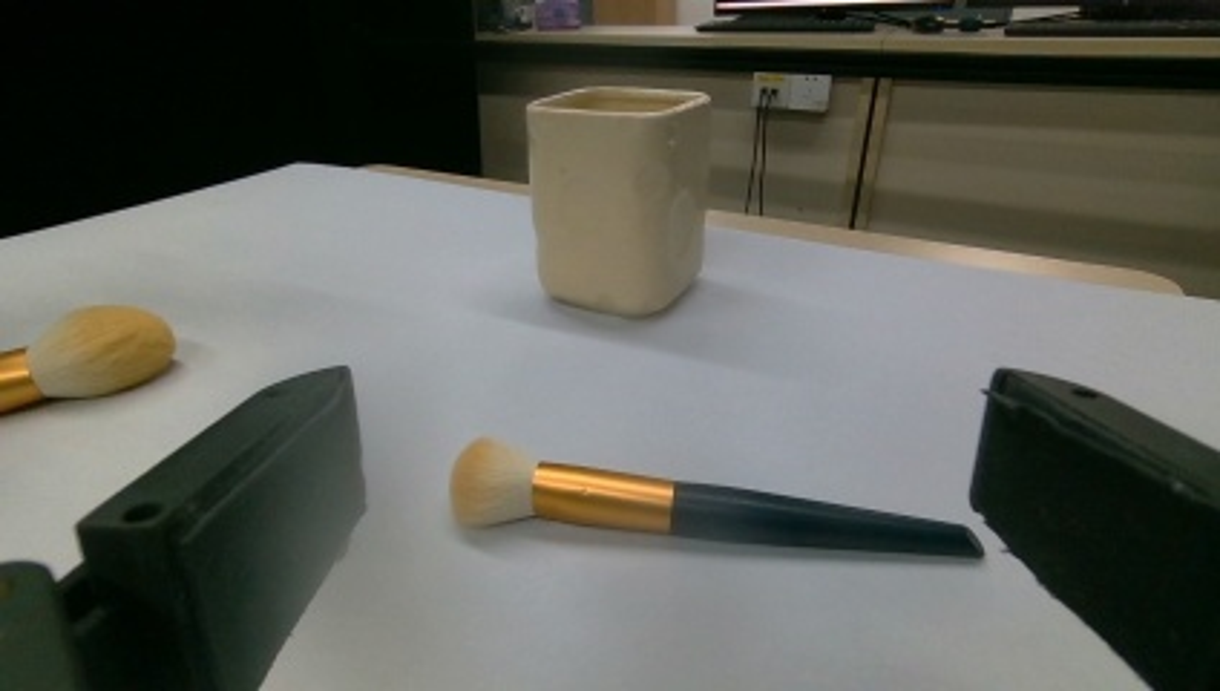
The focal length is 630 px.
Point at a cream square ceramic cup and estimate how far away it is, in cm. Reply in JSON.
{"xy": [620, 142], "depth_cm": 29.4}
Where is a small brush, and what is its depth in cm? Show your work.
Pixel: (105, 349)
Edges: (78, 311), (91, 397)
Size in the image = sqrt((91 - 78)**2 + (397 - 311)**2) = 87 px
True size ~ 4.0 cm
Distance = focal length * true size / size in the image = 630 * 4.0 / 87 = 29.0 cm
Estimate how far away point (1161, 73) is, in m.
0.943
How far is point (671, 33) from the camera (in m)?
1.458
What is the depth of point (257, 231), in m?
0.491
